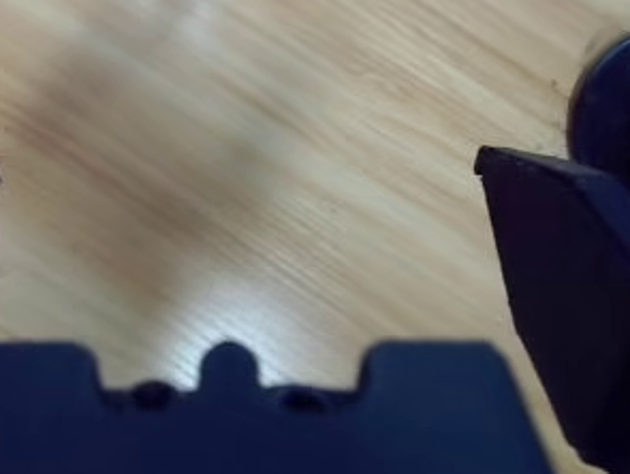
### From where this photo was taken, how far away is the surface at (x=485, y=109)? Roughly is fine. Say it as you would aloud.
thirty centimetres

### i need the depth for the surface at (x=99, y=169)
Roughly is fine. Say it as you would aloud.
twenty-six centimetres

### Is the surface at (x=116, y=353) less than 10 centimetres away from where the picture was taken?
no

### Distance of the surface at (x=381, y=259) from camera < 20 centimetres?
no

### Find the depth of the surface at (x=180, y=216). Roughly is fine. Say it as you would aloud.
twenty-seven centimetres

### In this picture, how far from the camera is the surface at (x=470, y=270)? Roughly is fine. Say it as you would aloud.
thirty centimetres

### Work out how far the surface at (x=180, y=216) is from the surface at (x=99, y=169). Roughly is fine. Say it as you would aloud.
four centimetres

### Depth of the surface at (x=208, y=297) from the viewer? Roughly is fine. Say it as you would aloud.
twenty-seven centimetres

